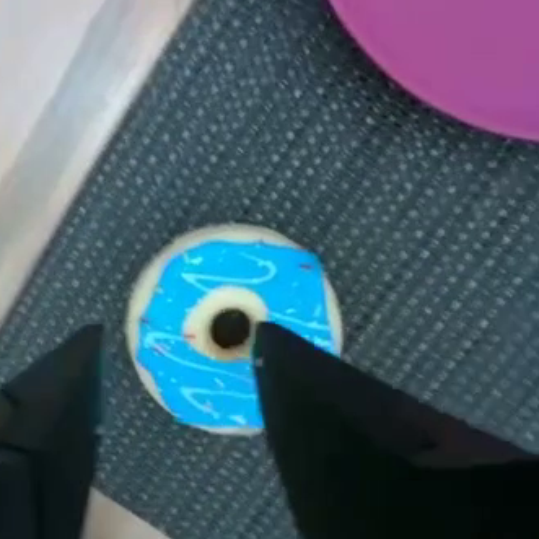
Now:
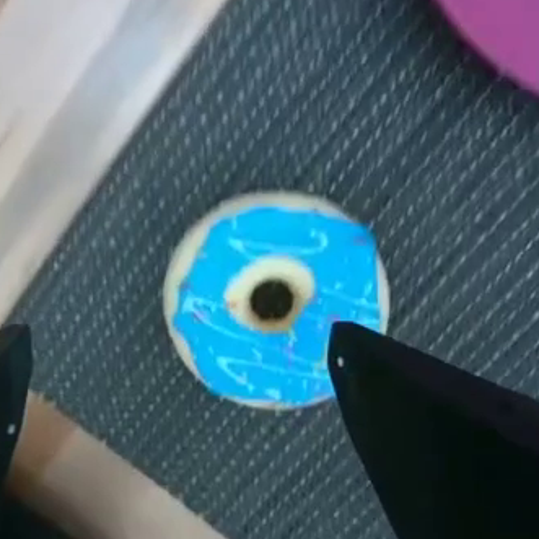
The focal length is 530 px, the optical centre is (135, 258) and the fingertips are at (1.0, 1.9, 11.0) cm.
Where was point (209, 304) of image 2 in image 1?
[168, 337]
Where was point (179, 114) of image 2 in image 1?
[129, 157]
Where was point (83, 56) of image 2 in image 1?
[34, 108]
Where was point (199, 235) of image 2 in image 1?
[155, 271]
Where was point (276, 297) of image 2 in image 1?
[237, 326]
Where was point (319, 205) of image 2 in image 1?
[268, 234]
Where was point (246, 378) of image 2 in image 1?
[211, 407]
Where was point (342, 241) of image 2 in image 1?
[290, 268]
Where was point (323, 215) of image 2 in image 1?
[271, 244]
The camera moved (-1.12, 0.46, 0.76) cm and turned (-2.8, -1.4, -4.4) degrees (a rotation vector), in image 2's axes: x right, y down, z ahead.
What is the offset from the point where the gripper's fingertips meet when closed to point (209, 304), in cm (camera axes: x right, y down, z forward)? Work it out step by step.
In image 1: (168, 337)
Lens distortion: small
Without the rotation = (168, 337) rotated by (2.8, 1.4, 4.4) degrees = (176, 314)
Parallax in x = 176 - 209 = -33 px
Pixels from centre = 176 - 135 = 41 px
Depth = (focal length · move right - pixels from centre · move ahead) / parallax = (530 · (-1.12) - 41 · 0.76) / (-33) = (-593.6 - 31.16) / (-33) = -624.76 / (-33) = 18.9 cm
Right of the camera = (x - centre x) · depth / focal length = (209 - 135) · 18.9 / 530 = 2.6 cm
Down from the camera = (y - centre y) · depth / focal length = (304 - 258) · 18.9 / 530 = 1.6 cm
Offset = (right, down, depth) - fingertips = (2.6, 1.6, 18.9) - (1.0, 1.9, 11.0) = (1.6, -0.3, 7.9) cm
Between the fingers? no
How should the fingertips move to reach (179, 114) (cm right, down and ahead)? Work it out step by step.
In image 1: (129, 157)
Lens distortion: small
Without the rotation = (129, 157) rotated by (2.8, 1.4, 4.4) degrees = (151, 130)
Parallax in x = 151 - 179 = -28 px
Pixels from centre = 151 - 135 = 16 px
Depth = (focal length · move right - pixels from centre · move ahead) / parallax = (530 · (-1.12) - 16 · 0.76) / (-28) = (-593.6 - 12.16) / (-28) = -605.76 / (-28) = 21.6 cm
Right of the camera = (x - centre x) · depth / focal length = (179 - 135) · 21.6 / 530 = 1.8 cm
Down from the camera = (y - centre y) · depth / focal length = (114 - 258) · 21.6 / 530 = -5.9 cm
Offset = (right, down, depth) - fingertips = (1.8, -5.9, 21.6) - (1.0, 1.9, 11.0) = (0.8, -7.8, 10.6) cm
Between the fingers? no
